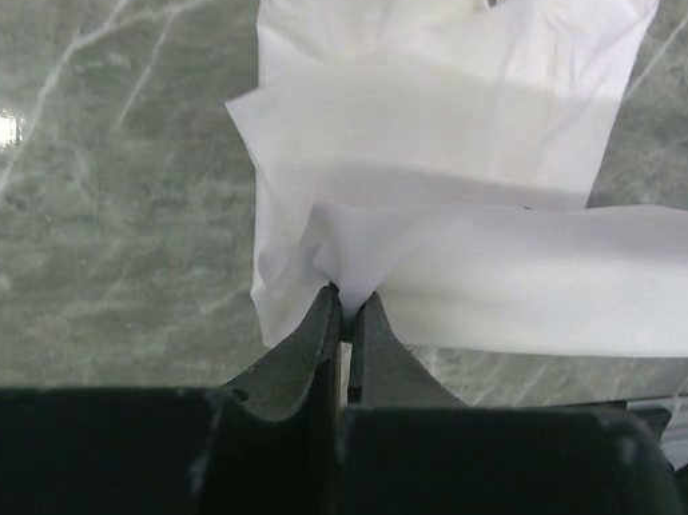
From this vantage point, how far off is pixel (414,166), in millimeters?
I'd say 302 mm.
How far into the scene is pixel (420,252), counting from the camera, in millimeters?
It's 156 mm away.
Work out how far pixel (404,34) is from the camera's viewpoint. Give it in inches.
Roughly 10.4 in.
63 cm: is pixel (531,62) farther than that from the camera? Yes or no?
No
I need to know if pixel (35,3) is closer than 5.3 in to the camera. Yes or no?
No
